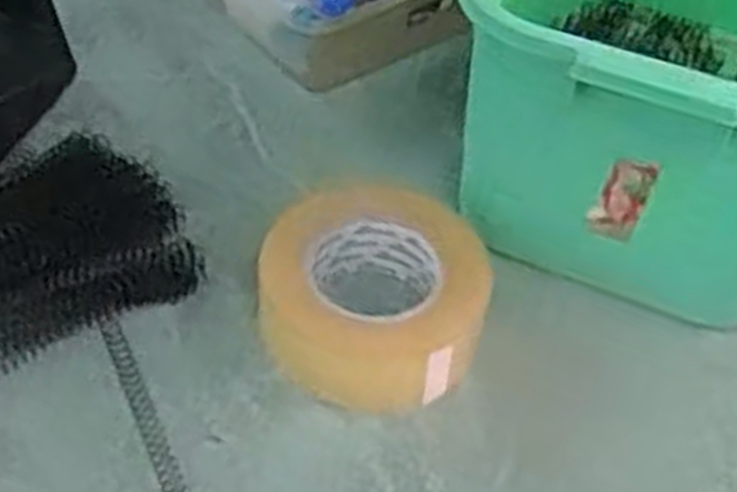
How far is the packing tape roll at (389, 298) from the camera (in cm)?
65.6
